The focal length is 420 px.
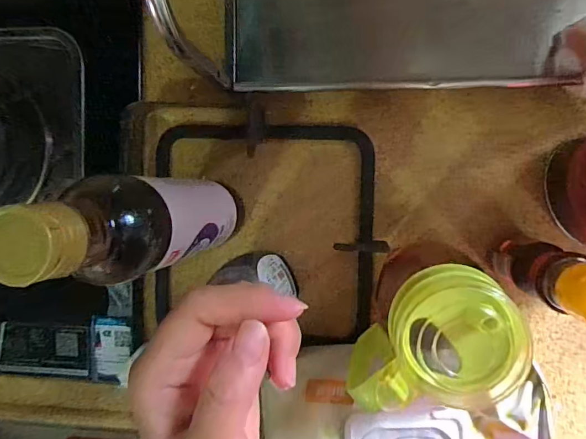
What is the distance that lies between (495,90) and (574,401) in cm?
29.0

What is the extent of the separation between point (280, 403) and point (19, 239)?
0.790ft

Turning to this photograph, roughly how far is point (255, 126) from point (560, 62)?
26.0cm

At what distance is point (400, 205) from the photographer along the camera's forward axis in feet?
1.25

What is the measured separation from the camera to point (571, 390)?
370mm

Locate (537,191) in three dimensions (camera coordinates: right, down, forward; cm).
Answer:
(21.7, -2.5, 36.0)

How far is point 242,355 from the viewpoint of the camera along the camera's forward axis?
154mm

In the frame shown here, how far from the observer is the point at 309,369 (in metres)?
0.36

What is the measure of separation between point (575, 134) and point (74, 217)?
38.2 cm

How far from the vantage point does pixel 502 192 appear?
36.6 centimetres

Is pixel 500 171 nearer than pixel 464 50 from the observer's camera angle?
Yes

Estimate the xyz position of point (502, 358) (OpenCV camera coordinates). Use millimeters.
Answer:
(124, 81, 242)

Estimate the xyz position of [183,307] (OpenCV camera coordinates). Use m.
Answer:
(-0.041, 0.033, 0.162)

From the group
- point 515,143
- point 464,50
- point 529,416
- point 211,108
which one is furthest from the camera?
point 464,50

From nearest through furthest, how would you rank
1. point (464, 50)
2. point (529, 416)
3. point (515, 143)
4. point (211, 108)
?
point (529, 416)
point (515, 143)
point (211, 108)
point (464, 50)

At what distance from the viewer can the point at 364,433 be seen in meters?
0.33

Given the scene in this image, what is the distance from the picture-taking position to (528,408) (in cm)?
32.0

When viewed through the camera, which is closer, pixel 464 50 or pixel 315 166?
pixel 315 166

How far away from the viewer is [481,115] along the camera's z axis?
1.206 feet

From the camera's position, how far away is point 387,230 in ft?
1.26

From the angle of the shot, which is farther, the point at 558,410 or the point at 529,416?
the point at 558,410

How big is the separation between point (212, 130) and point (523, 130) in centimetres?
28.8

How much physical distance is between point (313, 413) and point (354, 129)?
0.25 metres
